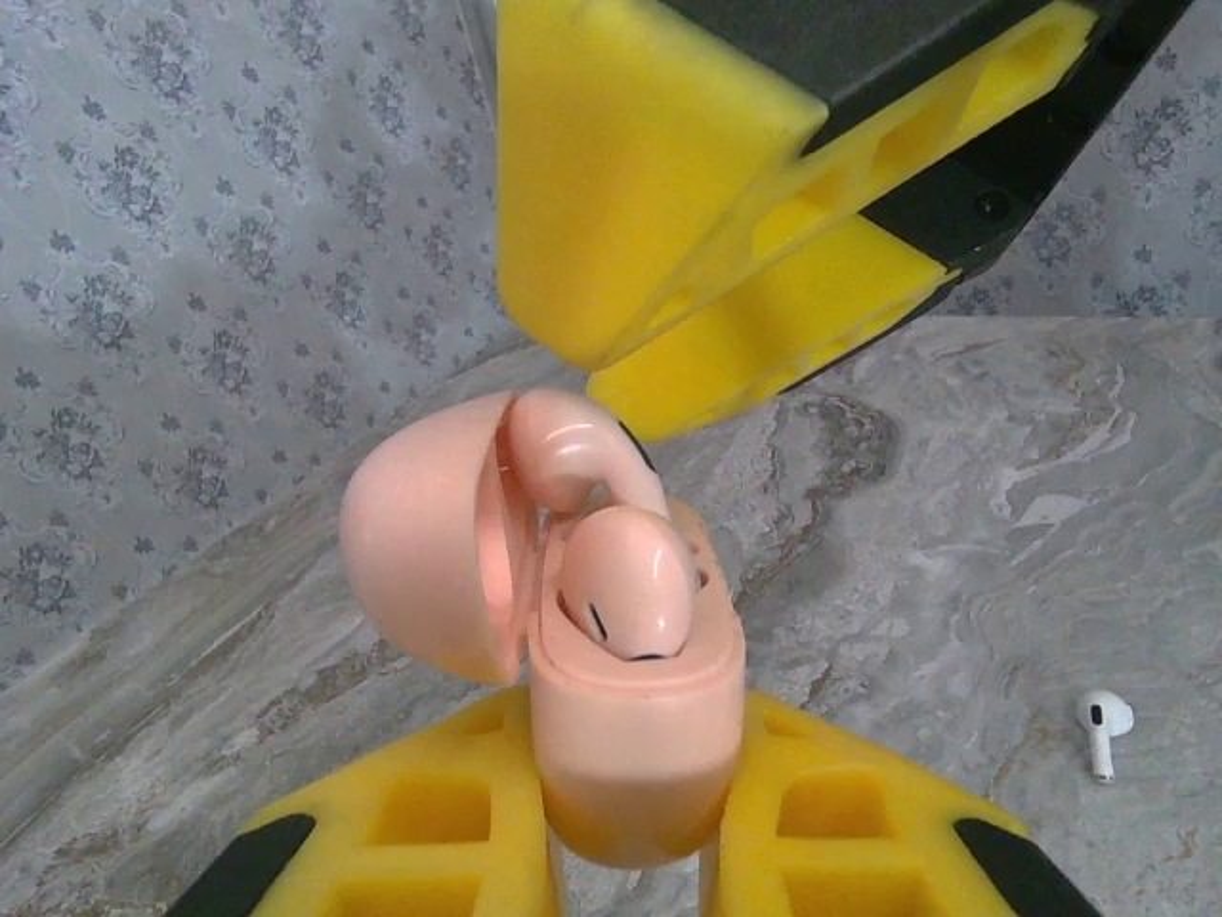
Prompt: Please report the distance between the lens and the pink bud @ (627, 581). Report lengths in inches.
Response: The pink bud @ (627, 581) sits about 2.6 inches away.

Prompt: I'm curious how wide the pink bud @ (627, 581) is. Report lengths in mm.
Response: 13 millimeters wide.

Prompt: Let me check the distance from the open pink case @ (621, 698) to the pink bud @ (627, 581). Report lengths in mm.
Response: Best guess: 10 millimeters.

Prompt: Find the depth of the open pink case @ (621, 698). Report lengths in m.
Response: That's 0.061 meters.

